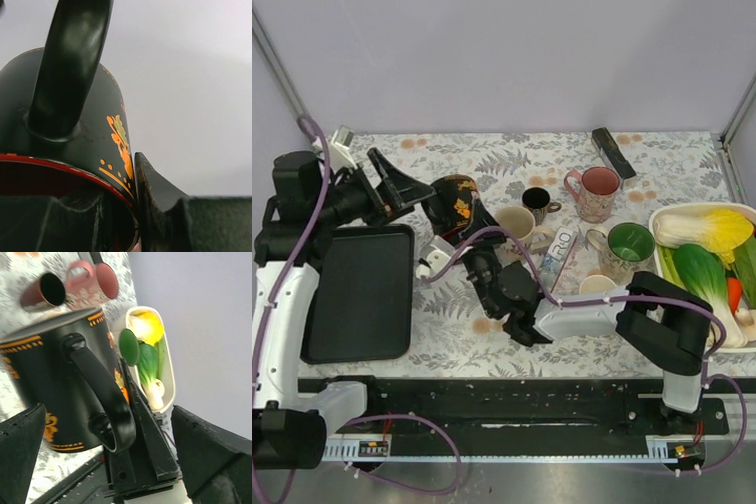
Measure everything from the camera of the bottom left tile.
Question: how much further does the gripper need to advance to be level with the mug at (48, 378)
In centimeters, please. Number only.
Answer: 3.4

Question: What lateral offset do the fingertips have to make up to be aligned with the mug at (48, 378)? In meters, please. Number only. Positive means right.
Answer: -0.046

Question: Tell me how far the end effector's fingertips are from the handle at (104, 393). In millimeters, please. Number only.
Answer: 11

